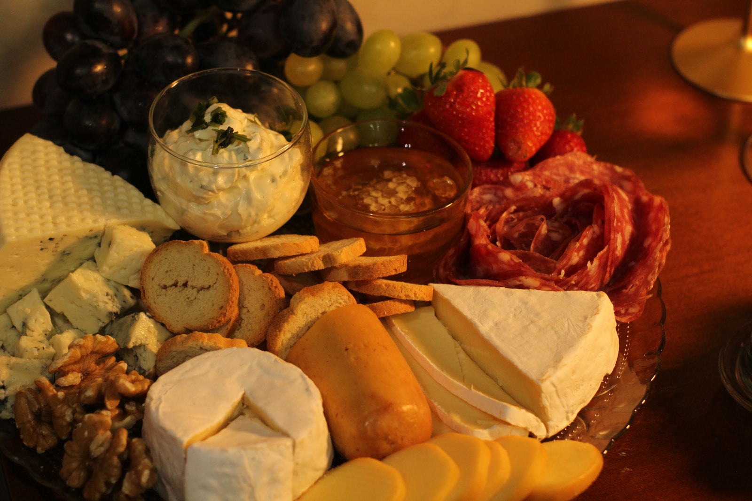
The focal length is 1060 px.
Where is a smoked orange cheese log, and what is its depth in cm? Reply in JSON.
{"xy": [363, 384], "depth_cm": 45.9}
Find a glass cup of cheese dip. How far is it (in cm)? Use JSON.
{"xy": [229, 152], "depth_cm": 49.7}
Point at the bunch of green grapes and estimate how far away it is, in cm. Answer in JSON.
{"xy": [377, 77], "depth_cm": 58.0}
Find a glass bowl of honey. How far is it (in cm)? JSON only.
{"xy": [392, 191], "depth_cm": 54.7}
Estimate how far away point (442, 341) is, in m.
0.50
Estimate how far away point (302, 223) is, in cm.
57.6
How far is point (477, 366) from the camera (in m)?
0.49
